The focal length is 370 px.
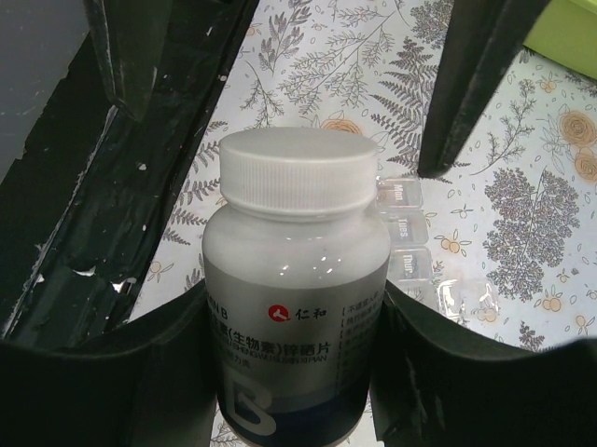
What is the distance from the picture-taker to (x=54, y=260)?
0.273m

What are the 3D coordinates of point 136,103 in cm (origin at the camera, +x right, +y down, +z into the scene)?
(-4.7, -3.6, 10.5)

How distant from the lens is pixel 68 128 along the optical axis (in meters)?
0.300

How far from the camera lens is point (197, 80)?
12.89 inches

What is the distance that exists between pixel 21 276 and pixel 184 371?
0.815ft

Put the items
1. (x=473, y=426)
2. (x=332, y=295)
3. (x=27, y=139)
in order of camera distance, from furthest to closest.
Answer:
1. (x=27, y=139)
2. (x=332, y=295)
3. (x=473, y=426)

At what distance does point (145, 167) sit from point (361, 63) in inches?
8.64

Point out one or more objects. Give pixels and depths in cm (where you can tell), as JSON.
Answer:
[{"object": "white pill bottle", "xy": [294, 308], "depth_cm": 8.0}, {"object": "clear pill-box strip", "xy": [403, 234]}]

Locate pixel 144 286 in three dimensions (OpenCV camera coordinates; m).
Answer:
(-0.115, 0.044, 0.272)

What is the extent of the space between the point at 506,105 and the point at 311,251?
360mm

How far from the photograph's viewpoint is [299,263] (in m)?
0.078

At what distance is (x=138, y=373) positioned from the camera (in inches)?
2.48

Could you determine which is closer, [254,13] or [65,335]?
[65,335]

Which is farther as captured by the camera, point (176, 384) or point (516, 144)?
point (516, 144)

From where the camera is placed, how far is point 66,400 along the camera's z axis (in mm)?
49

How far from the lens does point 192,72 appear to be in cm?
32.9

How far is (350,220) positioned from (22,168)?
12.26 inches

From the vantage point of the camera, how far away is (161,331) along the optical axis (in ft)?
0.269
